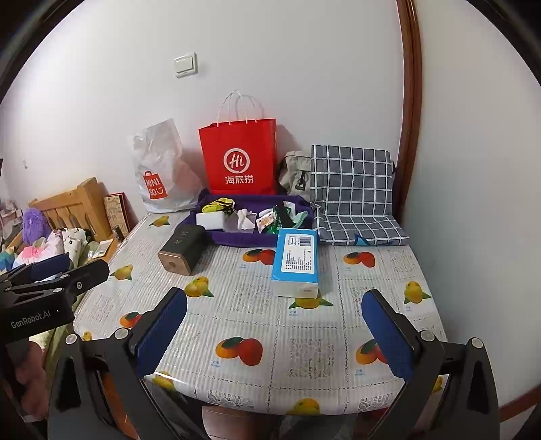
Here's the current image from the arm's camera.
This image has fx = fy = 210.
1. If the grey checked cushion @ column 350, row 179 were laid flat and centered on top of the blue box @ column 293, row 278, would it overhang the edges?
yes
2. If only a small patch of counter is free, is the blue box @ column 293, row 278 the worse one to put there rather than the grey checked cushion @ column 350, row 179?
no
